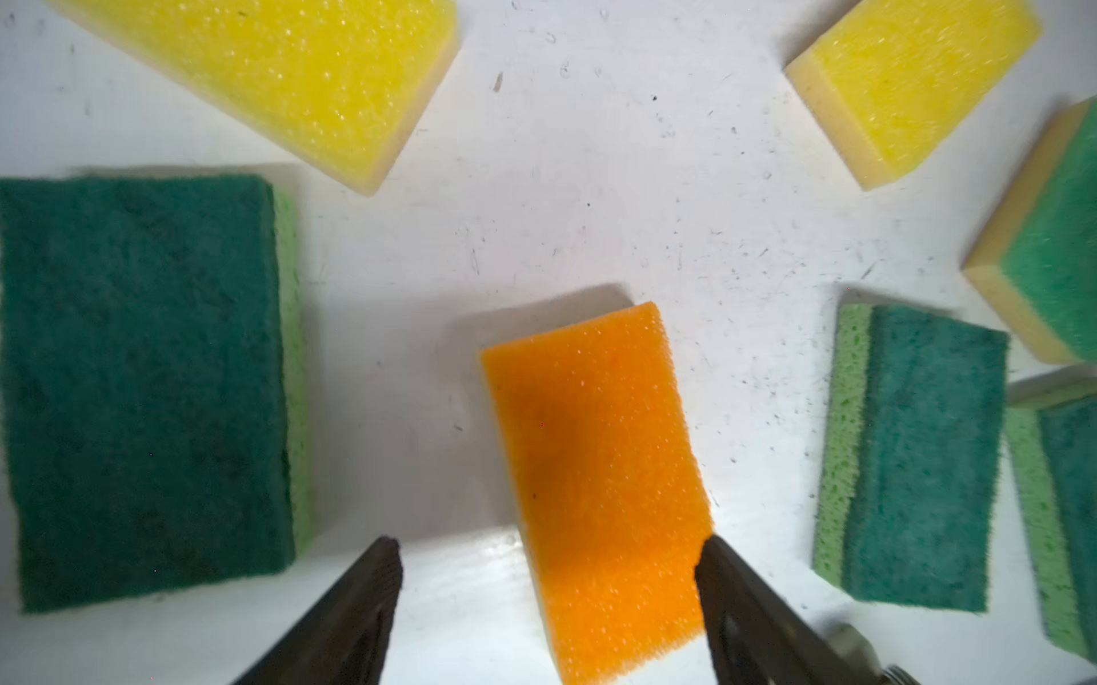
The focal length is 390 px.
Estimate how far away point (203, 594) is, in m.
0.130
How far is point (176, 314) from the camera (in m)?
0.114
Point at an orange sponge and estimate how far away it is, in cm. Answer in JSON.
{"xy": [584, 389], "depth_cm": 13.6}
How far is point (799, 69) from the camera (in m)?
0.175
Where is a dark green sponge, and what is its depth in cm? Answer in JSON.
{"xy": [154, 372], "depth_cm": 11.2}
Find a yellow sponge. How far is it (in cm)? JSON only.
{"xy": [893, 77], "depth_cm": 16.8}
